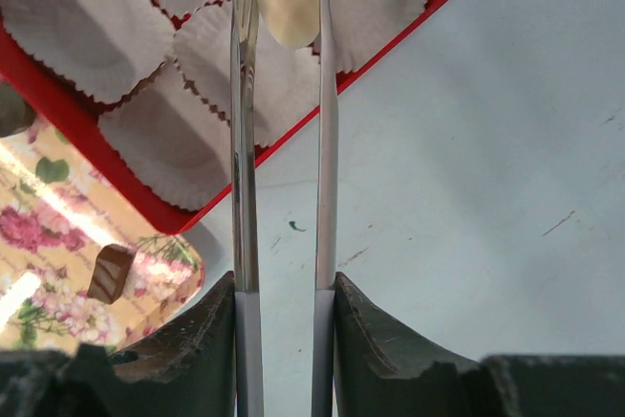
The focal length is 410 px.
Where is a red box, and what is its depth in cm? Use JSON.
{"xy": [70, 110], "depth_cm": 23.6}
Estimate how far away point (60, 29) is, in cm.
24.8
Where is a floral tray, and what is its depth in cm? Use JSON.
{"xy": [3, 212], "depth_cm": 28.2}
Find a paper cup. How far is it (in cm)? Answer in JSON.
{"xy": [98, 40], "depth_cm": 24.9}
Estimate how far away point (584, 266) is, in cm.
28.8
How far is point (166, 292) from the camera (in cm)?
29.9
